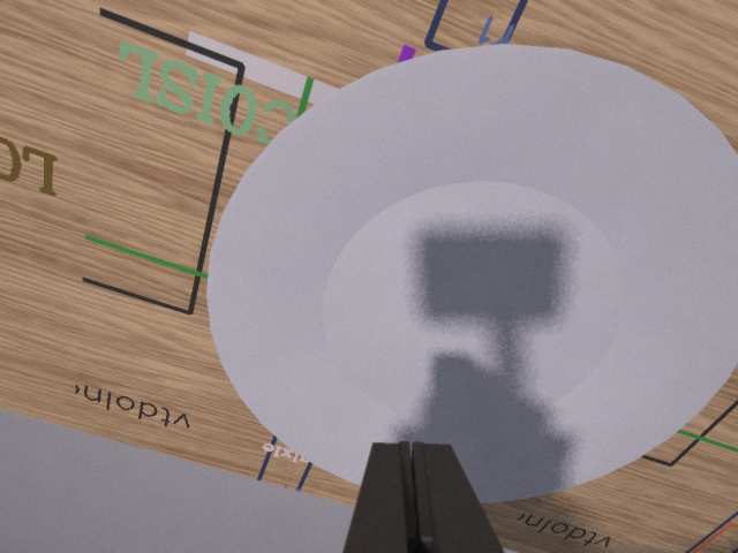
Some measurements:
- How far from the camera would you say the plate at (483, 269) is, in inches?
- approximately 9.1 inches
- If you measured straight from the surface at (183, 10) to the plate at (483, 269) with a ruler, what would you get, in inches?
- approximately 6.5 inches
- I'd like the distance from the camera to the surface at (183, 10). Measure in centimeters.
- approximately 18.7 centimeters
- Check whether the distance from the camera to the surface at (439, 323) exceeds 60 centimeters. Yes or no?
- no
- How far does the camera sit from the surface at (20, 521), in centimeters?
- approximately 195.4 centimeters
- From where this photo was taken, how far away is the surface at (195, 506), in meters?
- approximately 1.836 meters
